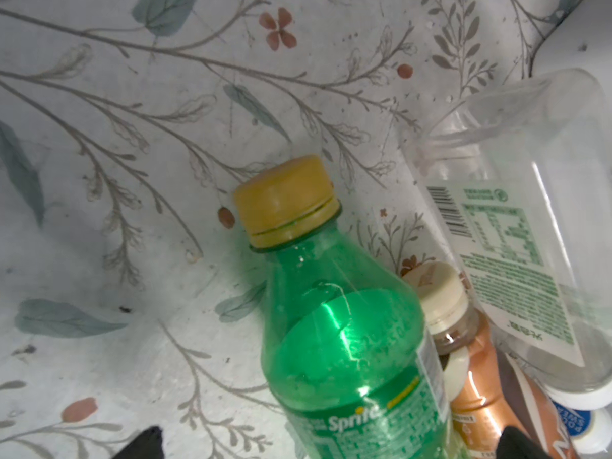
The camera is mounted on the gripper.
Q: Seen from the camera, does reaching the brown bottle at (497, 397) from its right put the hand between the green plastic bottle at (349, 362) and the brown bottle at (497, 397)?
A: no
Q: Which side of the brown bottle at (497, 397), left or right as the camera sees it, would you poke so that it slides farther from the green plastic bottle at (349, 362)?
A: left
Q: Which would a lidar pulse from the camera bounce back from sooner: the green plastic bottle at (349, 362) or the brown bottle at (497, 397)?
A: the green plastic bottle
